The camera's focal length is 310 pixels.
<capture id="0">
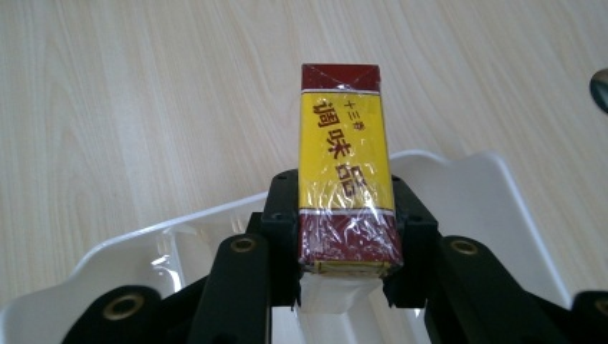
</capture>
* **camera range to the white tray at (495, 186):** 0.157 metres
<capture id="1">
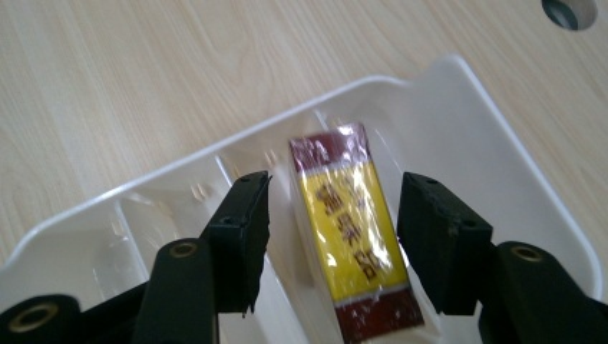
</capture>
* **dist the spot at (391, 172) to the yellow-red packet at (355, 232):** 0.116 metres
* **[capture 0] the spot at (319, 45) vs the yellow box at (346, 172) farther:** the spot at (319, 45)
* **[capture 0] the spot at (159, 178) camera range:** 0.234 metres
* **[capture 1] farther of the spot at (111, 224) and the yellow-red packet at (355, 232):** the spot at (111, 224)
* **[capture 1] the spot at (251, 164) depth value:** 0.210 metres
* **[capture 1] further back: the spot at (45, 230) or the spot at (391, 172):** the spot at (391, 172)
